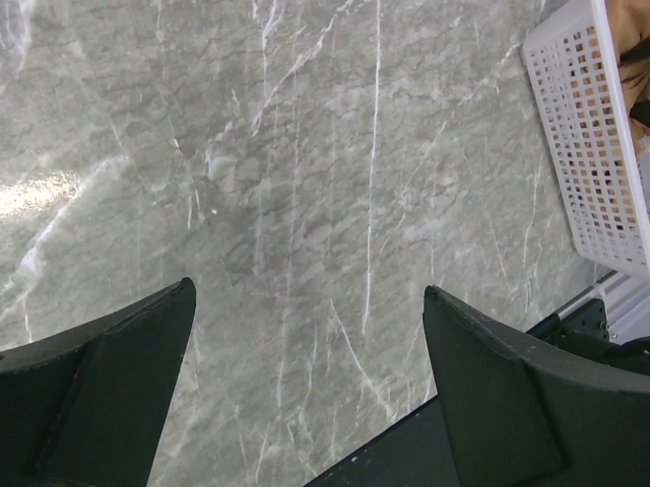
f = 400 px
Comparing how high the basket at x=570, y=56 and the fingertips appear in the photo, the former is higher.
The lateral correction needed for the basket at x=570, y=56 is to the right.
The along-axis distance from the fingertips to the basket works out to 30 centimeters.
